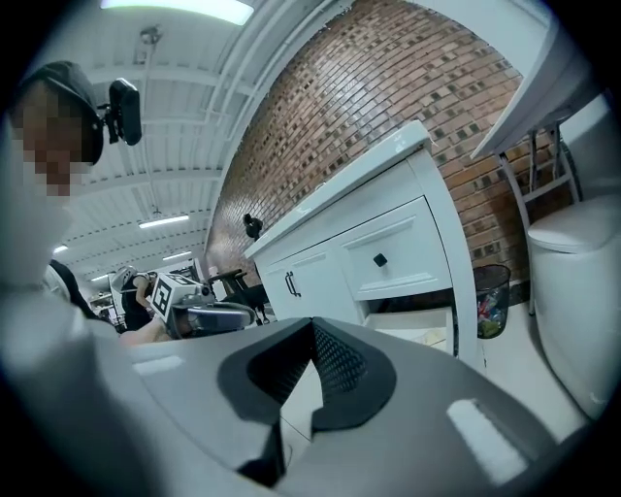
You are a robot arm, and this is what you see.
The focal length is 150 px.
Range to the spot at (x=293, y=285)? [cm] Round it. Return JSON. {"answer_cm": 68}
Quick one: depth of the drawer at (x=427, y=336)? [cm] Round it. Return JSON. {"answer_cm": 30}
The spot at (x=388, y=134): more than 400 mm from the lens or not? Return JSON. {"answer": true}
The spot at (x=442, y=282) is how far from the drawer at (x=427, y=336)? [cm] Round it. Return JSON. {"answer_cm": 16}
